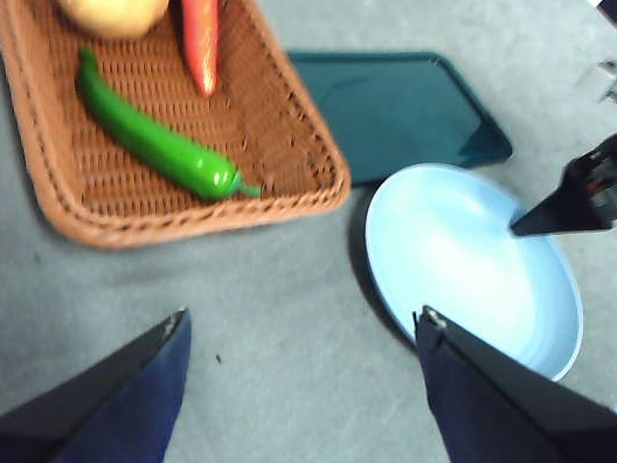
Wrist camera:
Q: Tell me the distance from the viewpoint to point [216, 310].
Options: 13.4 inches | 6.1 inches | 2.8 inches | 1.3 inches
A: 13.4 inches
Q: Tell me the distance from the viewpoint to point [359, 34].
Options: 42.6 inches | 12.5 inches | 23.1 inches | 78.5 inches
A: 23.1 inches
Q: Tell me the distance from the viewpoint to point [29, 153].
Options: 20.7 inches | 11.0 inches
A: 11.0 inches
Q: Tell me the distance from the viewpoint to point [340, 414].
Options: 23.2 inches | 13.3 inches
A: 13.3 inches
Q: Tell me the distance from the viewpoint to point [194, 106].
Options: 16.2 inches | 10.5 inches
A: 16.2 inches
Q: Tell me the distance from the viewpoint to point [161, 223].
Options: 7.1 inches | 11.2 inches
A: 11.2 inches
